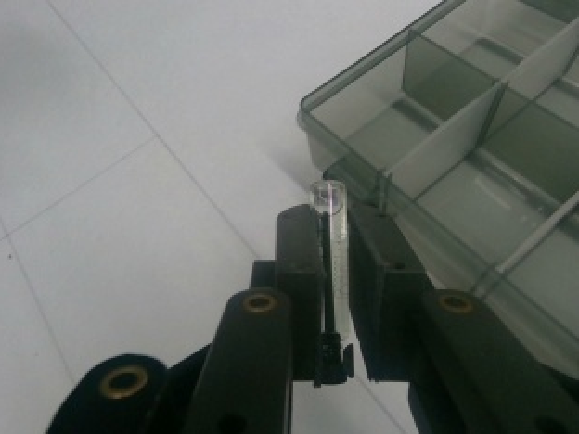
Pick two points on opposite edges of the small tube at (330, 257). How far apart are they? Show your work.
Actual size ~ 3.5 cm
Endpoints: (327, 180), (334, 330)
Size in pixels = sqrt((334 - 327)**2 + (330 - 180)**2) = 150 px
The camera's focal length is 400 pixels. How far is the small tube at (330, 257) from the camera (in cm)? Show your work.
Distance = focal length * actual size / size in pixels = 400 * 3.5 / 150 = 9.3 cm
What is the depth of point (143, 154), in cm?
21.9
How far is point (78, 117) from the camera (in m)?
0.239
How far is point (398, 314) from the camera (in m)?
0.076
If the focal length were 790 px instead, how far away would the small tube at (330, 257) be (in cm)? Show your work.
Distance = focal length * actual size / size in pixels = 790 * 3.5 / 150 = 18.4 cm
